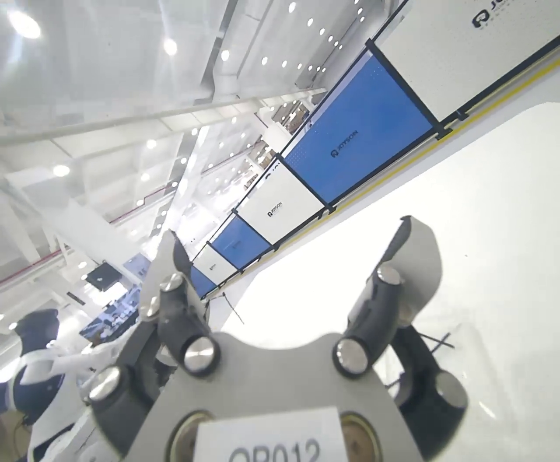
The spot at x=292, y=374 appears at a camera distance of 5 cm.
The picture puts the spot at x=504, y=178 at a depth of 29 cm.
The distance from the camera to the spot at x=118, y=31 comes out to 258 cm.
